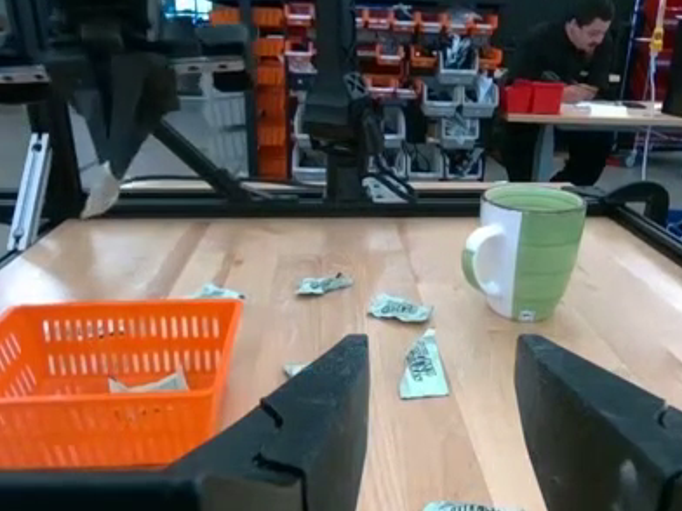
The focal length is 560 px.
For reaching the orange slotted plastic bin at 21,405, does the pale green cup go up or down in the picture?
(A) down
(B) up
(A)

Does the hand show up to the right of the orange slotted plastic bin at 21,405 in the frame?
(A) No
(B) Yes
(B)

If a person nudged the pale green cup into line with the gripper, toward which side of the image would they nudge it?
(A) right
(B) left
(B)

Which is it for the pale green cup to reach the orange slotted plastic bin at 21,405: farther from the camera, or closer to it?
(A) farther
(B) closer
(B)

